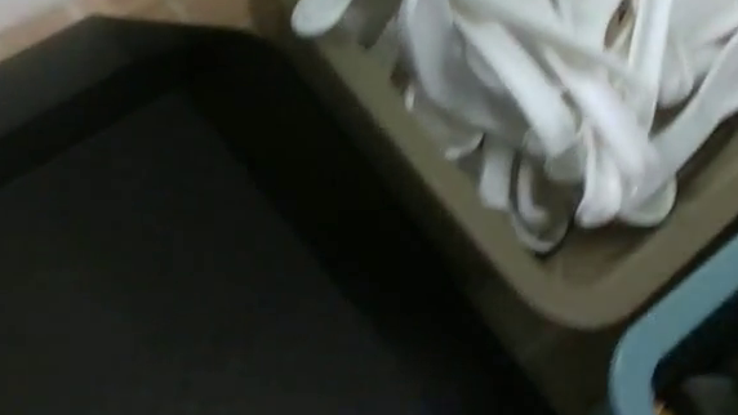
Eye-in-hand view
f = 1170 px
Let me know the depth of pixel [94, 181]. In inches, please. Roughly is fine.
18
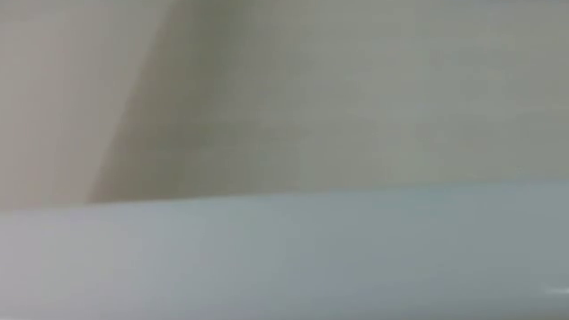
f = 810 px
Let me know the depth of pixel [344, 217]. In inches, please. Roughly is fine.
5
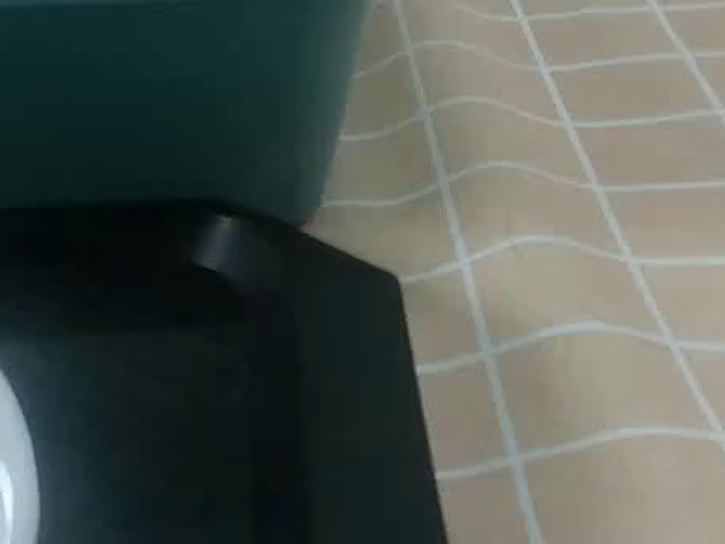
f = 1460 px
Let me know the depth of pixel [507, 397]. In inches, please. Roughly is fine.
14
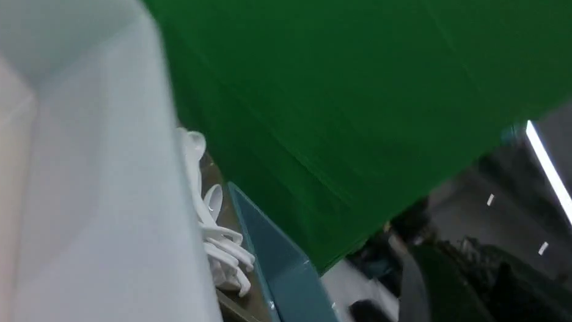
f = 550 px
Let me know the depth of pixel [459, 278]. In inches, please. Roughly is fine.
4
